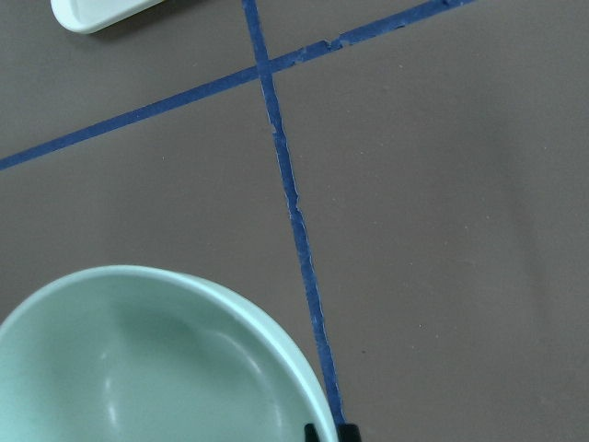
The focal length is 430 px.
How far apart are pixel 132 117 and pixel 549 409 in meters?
0.365

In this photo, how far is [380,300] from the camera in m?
0.292

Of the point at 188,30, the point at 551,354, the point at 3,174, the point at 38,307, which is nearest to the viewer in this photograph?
the point at 38,307

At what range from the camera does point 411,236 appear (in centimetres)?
28.5

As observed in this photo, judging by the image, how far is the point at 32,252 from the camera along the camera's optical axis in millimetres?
389

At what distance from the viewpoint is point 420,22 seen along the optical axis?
0.917ft

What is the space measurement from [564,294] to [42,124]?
1.410 feet

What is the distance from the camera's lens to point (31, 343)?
0.182m

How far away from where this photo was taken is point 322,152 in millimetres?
302

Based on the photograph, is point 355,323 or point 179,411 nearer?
point 179,411

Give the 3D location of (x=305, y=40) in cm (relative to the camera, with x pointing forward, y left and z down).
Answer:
(30.4, -0.7, -12.8)

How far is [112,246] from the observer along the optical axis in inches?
14.20

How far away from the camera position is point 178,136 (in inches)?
13.33

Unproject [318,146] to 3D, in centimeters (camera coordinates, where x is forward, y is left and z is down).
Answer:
(30.3, -1.7, -5.2)

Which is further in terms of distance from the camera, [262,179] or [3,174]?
[3,174]

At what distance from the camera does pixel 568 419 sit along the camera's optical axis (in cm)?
25.9

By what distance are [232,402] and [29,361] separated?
3.51 inches

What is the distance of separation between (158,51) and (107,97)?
0.061 metres

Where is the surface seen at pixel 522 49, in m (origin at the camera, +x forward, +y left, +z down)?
(0.262, -0.140, -0.105)

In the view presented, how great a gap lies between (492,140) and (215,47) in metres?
0.211

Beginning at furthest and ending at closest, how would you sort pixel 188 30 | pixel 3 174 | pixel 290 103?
pixel 3 174 → pixel 188 30 → pixel 290 103

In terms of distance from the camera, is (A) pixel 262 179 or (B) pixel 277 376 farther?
(A) pixel 262 179

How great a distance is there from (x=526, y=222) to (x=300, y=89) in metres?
0.174
